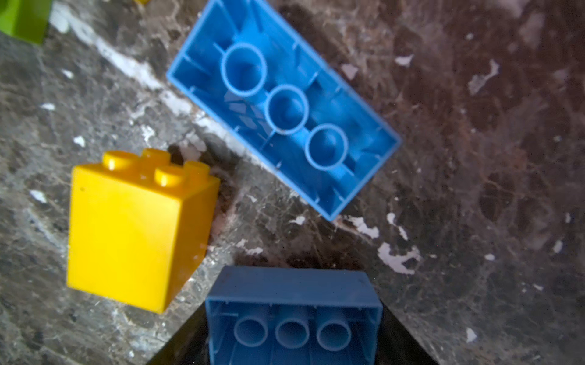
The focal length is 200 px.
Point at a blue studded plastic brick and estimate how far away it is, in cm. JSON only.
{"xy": [246, 67], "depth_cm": 7.0}
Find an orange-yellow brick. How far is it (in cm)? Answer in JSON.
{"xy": [143, 202], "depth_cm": 6.1}
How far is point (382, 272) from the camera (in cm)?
9.7
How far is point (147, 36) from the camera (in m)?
0.078
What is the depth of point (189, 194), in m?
0.066
